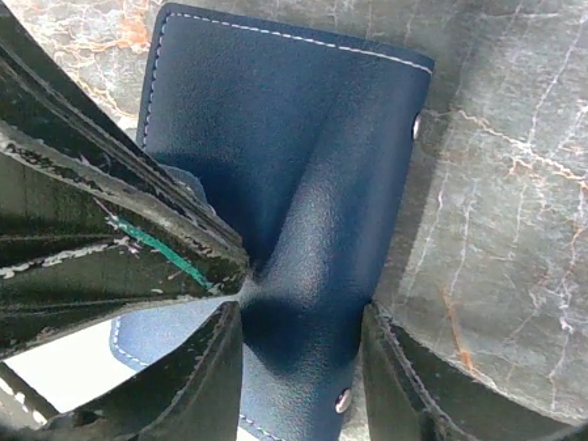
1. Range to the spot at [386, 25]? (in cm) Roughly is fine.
14 cm.
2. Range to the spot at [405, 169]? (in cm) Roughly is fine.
14 cm.
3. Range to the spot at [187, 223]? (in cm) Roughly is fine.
12 cm.
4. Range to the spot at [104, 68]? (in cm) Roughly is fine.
19 cm.
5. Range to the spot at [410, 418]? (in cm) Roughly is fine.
8 cm.
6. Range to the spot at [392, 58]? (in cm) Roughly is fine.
13 cm.
